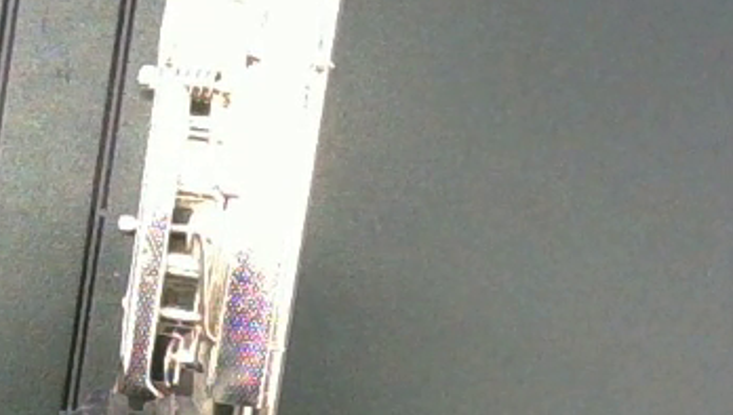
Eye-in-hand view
From this vantage point, how far off is the metal clip @ column 239, row 112? I need it in cm.
~15.4 cm.
Give me the depth of the spot at pixel column 232, row 220. I need it in cm.
~15.1 cm.
Has the spot at pixel column 325, row 251 got more than 32 cm of space between it and the camera? Answer yes or no.
No.
How far off is the spot at pixel column 382, row 97 from whoever took this picture? I need it in cm.
~16.4 cm.
How far off is the spot at pixel column 129, row 150 from whoever took this picture? I need it in cm.
~15.2 cm.
How far is the metal clip @ column 239, row 112 from the spot at pixel column 382, row 97? I need it in cm.
~2.6 cm.
What's the range from the camera to the spot at pixel column 485, row 119? I need it in cm.
~16.8 cm.
